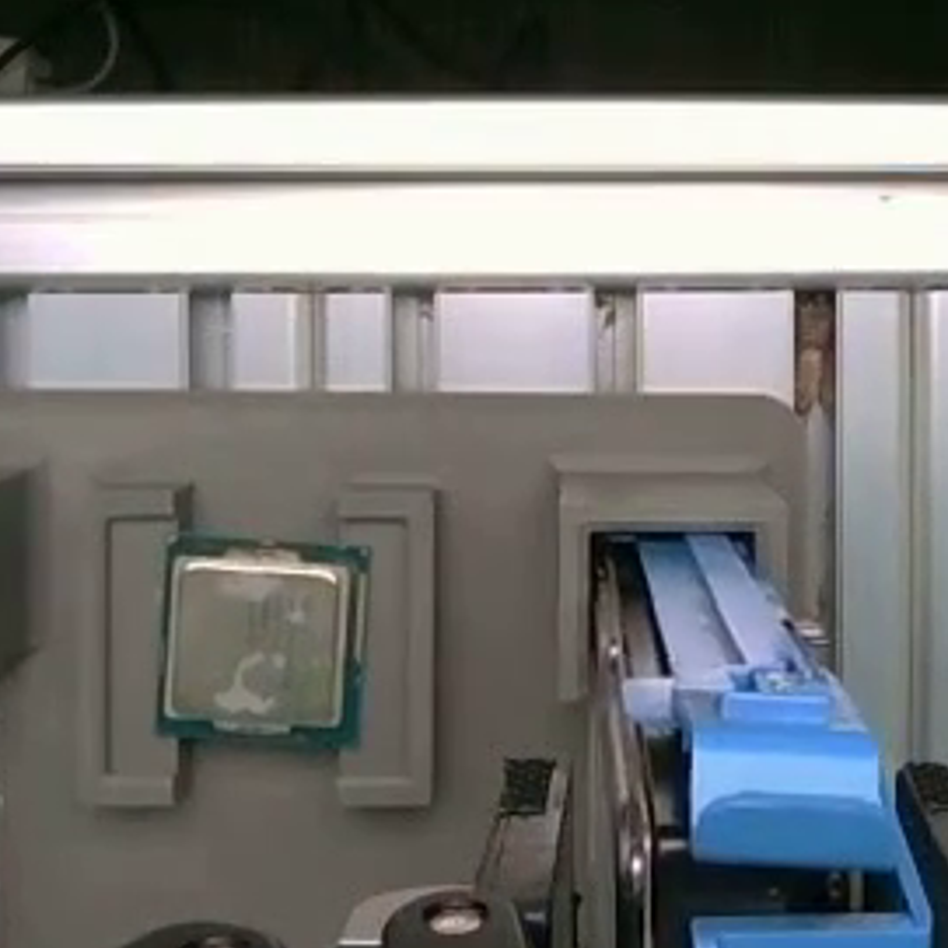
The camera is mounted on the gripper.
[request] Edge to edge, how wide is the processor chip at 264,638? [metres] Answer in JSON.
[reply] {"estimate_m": 0.037}
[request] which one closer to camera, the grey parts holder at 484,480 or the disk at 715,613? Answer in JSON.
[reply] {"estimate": "disk"}
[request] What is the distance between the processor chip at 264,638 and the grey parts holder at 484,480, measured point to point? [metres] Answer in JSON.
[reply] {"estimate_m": 0.049}
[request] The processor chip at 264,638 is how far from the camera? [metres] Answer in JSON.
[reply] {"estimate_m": 0.251}
